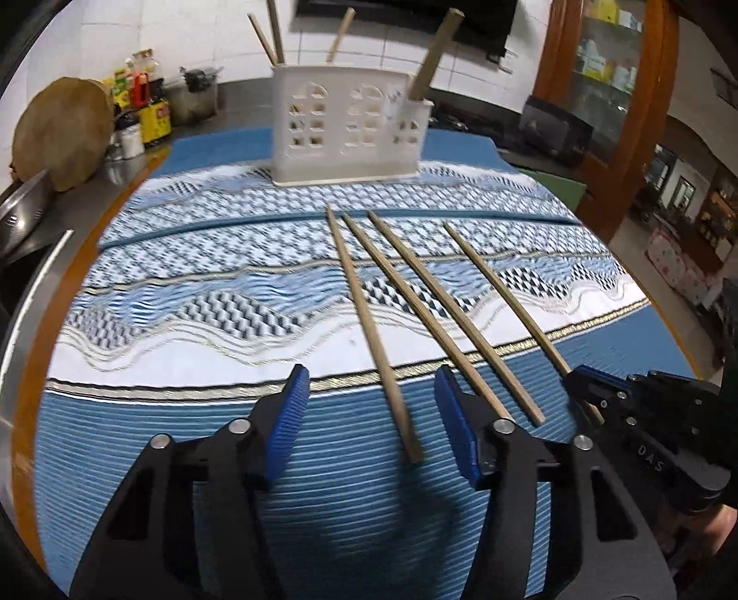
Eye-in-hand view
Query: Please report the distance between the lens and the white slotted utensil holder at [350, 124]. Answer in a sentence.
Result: From the viewpoint of this photo, the white slotted utensil holder at [350, 124] is 270 millimetres away.
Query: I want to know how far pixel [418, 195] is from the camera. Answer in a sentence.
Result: Measured from the camera, pixel [418, 195] is 318 millimetres away.
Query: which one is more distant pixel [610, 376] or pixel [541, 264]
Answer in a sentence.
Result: Between pixel [610, 376] and pixel [541, 264], the one lying at greater depth is pixel [541, 264].
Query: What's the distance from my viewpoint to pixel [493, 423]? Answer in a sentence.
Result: Pixel [493, 423] appears at a camera distance of 75 millimetres.
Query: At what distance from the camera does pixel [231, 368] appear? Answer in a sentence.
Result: Relative to the camera, pixel [231, 368] sits at a depth of 149 millimetres.
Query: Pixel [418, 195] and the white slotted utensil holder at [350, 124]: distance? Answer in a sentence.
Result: From pixel [418, 195] to the white slotted utensil holder at [350, 124] it is 115 millimetres.
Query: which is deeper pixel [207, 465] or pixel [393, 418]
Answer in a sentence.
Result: Of the pair pixel [207, 465] and pixel [393, 418], the one farther out is pixel [393, 418].
